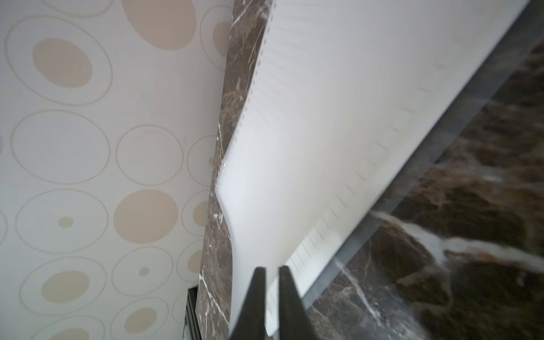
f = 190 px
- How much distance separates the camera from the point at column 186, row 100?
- 35.5 centimeters
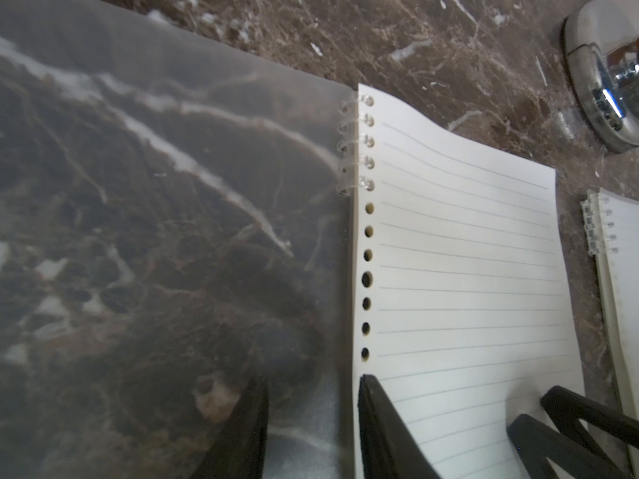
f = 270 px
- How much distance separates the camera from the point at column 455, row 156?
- 16.6 centimeters
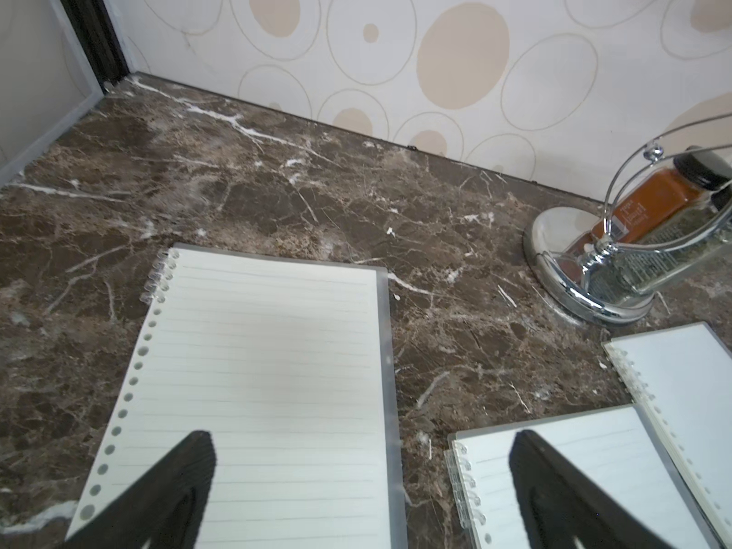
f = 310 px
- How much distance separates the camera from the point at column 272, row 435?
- 20.8 centimeters
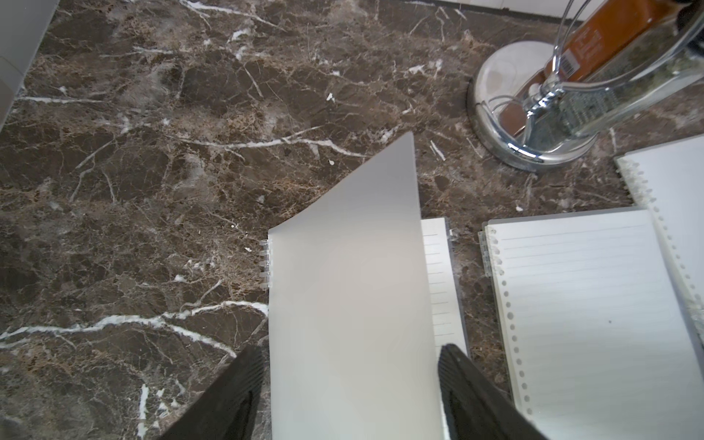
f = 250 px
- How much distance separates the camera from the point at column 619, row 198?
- 27.0 centimeters
